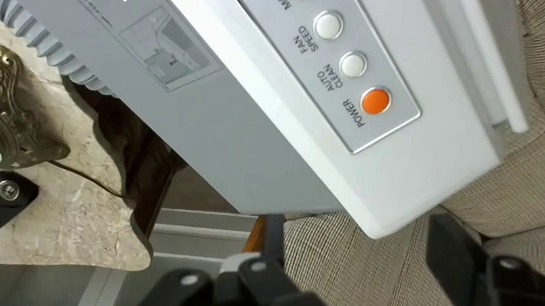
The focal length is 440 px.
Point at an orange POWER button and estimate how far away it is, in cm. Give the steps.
Pixel: (376, 100)
Endpoints: (362, 108), (389, 94)
Apparent span = √((389 − 362)² + (108 − 94)²) = 30 px
True span ≈ 1.6 cm
Depth = focal length × true span ÷ apparent span = 440 × 1.6 ÷ 30 = 23.5 cm
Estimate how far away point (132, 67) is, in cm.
28.7
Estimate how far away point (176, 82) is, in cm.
28.4
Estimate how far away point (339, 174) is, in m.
0.278
